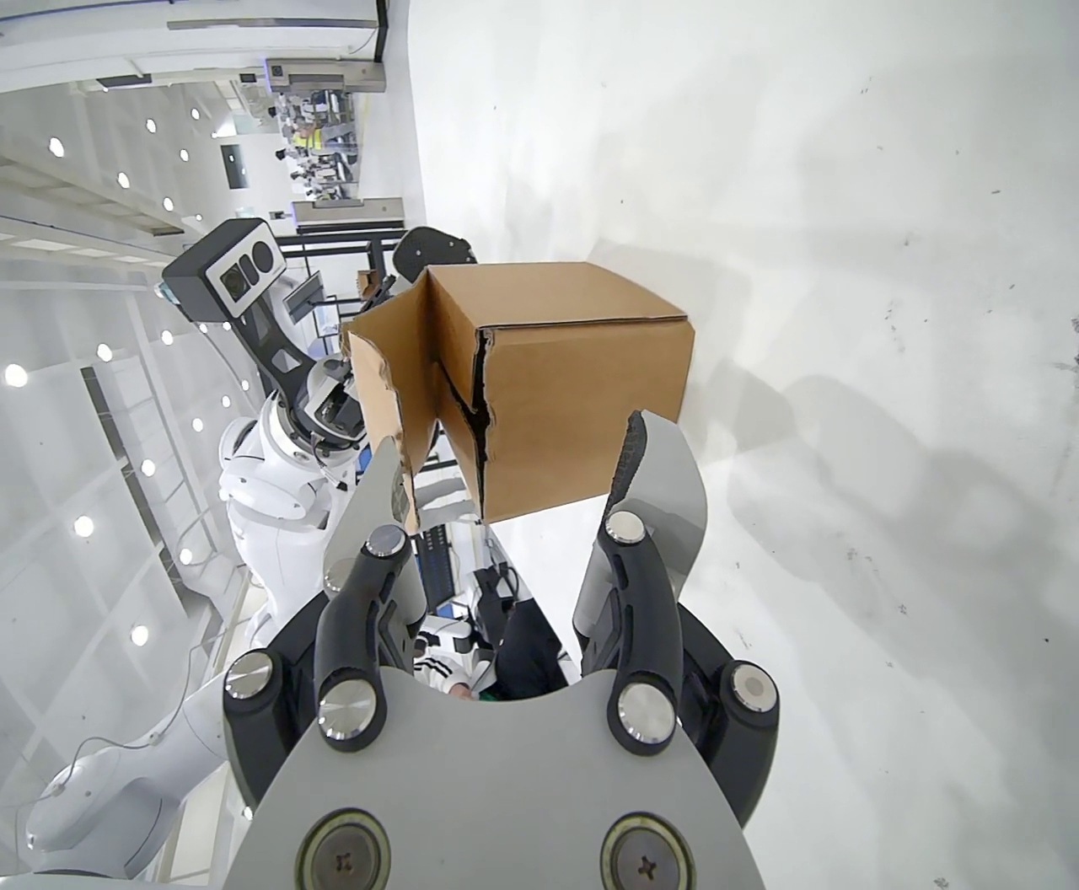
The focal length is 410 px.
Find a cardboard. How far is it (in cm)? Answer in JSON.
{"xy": [534, 362], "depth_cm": 12.8}
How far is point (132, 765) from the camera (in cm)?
39.4
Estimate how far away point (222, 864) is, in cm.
310.6
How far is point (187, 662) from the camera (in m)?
3.983
